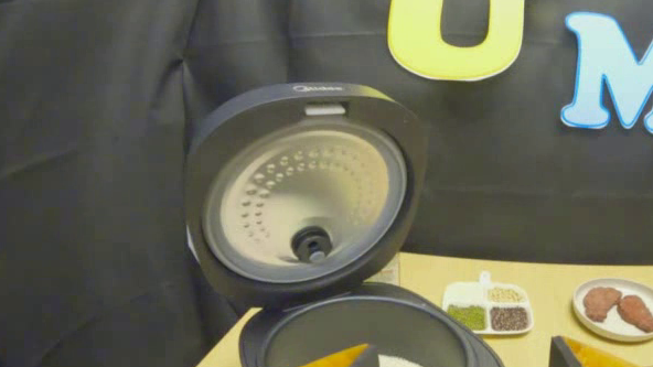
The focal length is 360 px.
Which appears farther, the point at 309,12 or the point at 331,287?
the point at 309,12

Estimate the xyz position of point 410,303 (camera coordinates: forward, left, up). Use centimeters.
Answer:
(39.4, -9.3, -16.4)

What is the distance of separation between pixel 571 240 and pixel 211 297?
3.536 ft

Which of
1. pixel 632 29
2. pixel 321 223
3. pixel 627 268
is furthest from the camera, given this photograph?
pixel 627 268

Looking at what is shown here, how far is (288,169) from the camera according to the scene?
0.335m

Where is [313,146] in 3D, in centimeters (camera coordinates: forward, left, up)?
(32.6, 1.3, 3.9)

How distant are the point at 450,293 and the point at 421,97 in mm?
492

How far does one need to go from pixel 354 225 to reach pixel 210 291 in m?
0.849

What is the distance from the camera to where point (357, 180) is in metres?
0.377

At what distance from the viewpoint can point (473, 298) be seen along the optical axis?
621 millimetres

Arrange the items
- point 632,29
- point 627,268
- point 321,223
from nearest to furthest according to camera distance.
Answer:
point 321,223
point 632,29
point 627,268

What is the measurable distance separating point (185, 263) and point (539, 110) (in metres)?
1.025

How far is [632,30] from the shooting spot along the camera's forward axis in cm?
51.7

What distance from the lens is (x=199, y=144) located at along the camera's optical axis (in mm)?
265

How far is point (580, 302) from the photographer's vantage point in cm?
51.7

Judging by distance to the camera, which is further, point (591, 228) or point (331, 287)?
point (591, 228)

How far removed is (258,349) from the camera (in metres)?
0.343

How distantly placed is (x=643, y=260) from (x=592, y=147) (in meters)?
0.401

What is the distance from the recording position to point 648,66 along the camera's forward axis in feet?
1.711

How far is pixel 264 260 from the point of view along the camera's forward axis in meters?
0.383

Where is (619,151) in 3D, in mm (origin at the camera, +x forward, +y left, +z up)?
(599, -658, 94)

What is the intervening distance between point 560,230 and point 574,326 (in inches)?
12.21
